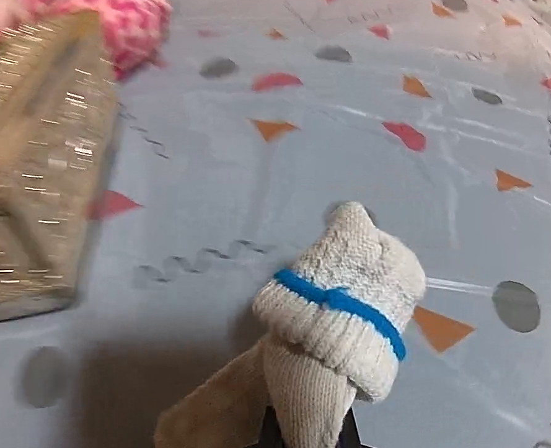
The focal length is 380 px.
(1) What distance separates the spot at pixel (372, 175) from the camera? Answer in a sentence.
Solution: From the viewpoint of this photo, the spot at pixel (372, 175) is 22.9cm away.
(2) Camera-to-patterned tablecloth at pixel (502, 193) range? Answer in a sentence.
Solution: The z-distance from the camera to the patterned tablecloth at pixel (502, 193) is 22.2cm.
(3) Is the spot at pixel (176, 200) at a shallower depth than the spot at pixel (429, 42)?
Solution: Yep.
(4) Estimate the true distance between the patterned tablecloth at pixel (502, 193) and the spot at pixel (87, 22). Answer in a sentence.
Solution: From the patterned tablecloth at pixel (502, 193) to the spot at pixel (87, 22) it is 29.7cm.
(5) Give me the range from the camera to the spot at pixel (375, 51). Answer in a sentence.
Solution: From the viewpoint of this photo, the spot at pixel (375, 51) is 33.1cm away.
